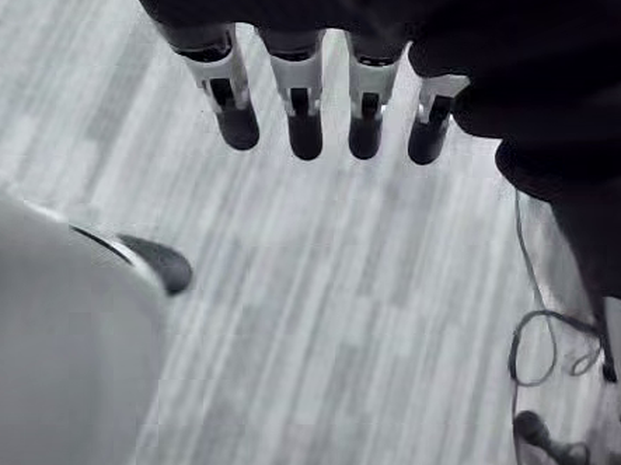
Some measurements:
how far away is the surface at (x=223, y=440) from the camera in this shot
Around 66.1 cm.
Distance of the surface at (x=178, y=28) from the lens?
Depth: 10.0 cm.
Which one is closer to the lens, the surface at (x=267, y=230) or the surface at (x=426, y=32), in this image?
The surface at (x=426, y=32), by the look of it.
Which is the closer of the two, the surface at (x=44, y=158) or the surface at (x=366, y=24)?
The surface at (x=366, y=24) is closest.
